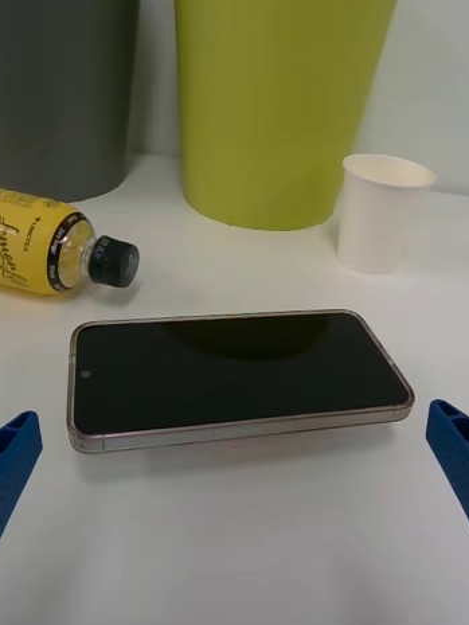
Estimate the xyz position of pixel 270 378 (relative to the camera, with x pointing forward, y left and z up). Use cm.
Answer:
(26.0, -1.8, -3.2)

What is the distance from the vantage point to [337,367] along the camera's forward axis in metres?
0.27

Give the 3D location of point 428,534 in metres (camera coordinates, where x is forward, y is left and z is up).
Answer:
(0.243, -0.086, -0.099)

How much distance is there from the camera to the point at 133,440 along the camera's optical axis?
0.23 metres

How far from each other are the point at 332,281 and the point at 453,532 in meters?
0.21

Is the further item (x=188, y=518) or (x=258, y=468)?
(x=258, y=468)

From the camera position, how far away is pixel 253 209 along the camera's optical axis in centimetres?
47.0

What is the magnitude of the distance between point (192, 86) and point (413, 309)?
0.843 feet

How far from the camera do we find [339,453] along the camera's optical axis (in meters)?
0.28

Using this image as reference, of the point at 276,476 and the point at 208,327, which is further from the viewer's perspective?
the point at 208,327

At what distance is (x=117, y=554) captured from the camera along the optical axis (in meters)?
0.22

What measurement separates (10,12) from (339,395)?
0.36m

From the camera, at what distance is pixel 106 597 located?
0.681 ft

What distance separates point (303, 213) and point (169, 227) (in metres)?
0.12

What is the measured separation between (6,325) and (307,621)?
0.783 feet

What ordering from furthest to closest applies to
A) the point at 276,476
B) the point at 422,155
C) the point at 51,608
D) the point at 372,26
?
the point at 422,155 → the point at 372,26 → the point at 276,476 → the point at 51,608

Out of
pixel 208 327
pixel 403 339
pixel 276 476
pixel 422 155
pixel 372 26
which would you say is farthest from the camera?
pixel 422 155

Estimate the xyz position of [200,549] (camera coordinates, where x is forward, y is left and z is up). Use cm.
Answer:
(22.7, 1.4, -9.8)

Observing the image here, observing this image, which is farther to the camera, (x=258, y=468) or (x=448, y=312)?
(x=448, y=312)

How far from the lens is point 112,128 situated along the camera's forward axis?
48.7 centimetres

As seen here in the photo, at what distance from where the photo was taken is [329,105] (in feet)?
1.37

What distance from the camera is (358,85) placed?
1.380 feet

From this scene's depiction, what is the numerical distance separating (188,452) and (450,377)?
0.574 feet
